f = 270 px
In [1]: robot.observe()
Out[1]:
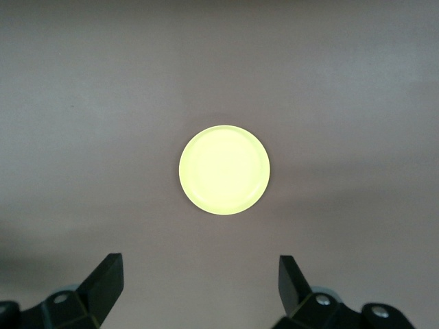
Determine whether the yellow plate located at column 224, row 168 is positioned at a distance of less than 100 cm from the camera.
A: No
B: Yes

B

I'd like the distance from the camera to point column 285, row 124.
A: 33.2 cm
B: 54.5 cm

B

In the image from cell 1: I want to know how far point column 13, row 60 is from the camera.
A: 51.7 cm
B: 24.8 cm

A

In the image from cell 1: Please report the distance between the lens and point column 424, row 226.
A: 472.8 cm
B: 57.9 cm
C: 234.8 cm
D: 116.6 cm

B

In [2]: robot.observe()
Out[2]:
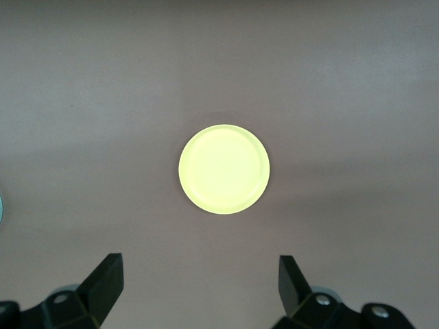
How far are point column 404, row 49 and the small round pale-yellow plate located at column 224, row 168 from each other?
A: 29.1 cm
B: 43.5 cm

B

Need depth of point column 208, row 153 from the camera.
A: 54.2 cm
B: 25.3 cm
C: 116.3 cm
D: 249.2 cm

A

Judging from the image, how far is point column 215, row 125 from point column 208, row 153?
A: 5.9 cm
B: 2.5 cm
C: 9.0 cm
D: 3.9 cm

A

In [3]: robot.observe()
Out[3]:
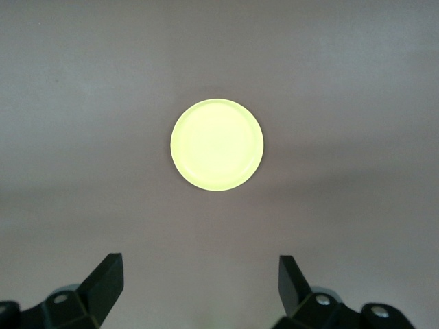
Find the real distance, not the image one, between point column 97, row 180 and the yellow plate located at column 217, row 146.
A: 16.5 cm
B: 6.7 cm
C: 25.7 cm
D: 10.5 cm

C

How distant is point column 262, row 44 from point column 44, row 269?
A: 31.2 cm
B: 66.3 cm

B

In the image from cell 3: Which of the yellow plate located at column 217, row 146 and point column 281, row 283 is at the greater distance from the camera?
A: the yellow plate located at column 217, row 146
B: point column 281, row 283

A

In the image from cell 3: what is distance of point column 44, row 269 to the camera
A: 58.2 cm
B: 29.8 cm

A

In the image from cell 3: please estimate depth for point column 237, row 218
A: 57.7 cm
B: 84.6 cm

A

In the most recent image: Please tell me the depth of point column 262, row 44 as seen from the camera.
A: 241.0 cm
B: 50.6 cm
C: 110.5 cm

B

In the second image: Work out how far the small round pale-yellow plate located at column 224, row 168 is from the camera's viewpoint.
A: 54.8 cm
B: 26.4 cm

A

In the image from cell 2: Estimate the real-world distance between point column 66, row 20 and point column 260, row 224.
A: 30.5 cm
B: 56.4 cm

B

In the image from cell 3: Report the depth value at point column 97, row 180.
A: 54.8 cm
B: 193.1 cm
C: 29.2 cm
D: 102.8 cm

A

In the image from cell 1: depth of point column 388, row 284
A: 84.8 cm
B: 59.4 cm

B

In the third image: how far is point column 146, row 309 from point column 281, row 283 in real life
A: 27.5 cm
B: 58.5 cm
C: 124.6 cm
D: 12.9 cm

B

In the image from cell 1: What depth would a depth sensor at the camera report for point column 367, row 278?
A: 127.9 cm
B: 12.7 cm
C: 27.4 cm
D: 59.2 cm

D

